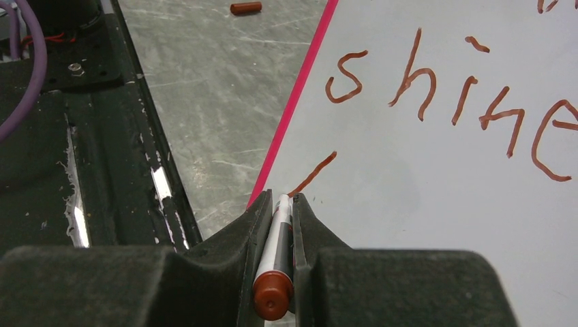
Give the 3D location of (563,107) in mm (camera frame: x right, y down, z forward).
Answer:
(166, -34, 180)

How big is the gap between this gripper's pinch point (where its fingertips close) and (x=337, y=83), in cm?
8.5

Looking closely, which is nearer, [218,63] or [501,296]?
[501,296]

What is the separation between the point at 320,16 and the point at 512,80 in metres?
0.309

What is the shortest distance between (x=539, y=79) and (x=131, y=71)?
34.1cm

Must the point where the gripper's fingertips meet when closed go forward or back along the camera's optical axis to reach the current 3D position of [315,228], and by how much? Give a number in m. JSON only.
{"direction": "back", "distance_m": 0.052}

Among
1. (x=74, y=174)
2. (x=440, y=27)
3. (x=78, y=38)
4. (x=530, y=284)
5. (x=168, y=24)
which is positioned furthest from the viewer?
(x=168, y=24)

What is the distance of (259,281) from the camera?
3.15 inches

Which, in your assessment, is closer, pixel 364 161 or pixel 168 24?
pixel 364 161

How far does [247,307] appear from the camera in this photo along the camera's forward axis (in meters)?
0.072

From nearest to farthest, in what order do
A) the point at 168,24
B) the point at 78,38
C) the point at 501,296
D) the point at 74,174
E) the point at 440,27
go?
the point at 501,296, the point at 440,27, the point at 74,174, the point at 78,38, the point at 168,24

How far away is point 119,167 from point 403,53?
0.758ft

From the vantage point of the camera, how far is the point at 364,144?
0.191 metres

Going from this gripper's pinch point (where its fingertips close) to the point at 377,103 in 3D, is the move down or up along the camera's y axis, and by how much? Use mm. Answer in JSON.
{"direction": "up", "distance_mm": 56}

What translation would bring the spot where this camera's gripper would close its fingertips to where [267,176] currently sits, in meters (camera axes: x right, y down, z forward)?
(-0.012, -0.009, 0.048)

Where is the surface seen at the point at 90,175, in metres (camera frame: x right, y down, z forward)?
(-0.161, 0.010, 0.231)

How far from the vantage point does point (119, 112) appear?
27.0cm

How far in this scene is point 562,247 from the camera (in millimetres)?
194

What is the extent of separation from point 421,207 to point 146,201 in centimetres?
20.2

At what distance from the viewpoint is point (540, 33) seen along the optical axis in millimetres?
175

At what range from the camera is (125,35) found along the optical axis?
0.326 metres

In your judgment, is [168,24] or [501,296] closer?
[501,296]

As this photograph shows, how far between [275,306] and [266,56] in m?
0.324

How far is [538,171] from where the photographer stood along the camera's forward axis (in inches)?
7.38

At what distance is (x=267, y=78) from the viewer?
0.335 m

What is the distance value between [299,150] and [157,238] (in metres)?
0.125

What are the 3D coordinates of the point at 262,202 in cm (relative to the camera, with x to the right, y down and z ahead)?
(-1.4, 1.7, 12.7)
